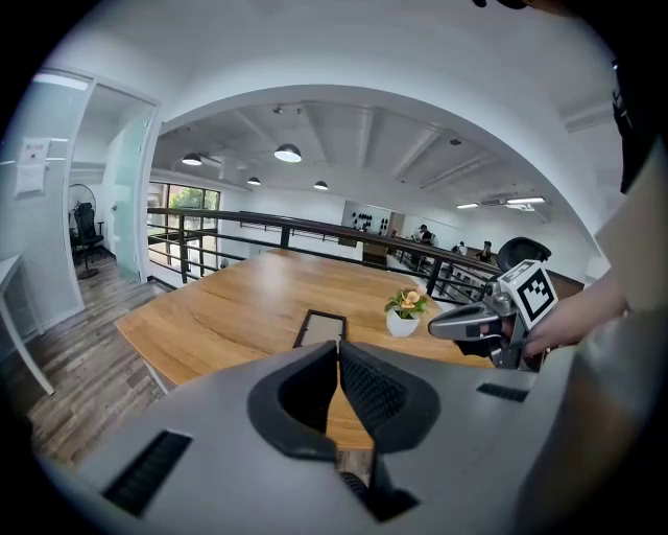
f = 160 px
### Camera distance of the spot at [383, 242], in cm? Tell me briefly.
From the viewpoint of this photo, the spot at [383, 242] is 112.7 centimetres away.

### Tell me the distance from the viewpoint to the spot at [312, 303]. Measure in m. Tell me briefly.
The range from the camera to the spot at [312, 303] is 0.501 metres.

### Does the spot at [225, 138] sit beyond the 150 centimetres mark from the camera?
Yes

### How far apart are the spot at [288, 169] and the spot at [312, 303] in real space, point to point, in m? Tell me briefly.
The distance of the spot at [288, 169] from the spot at [312, 303] is about 6.197 metres.

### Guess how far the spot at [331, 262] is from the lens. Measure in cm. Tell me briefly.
The camera is separated from the spot at [331, 262] by 102.0 centimetres.

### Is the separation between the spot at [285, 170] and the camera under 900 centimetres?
Yes

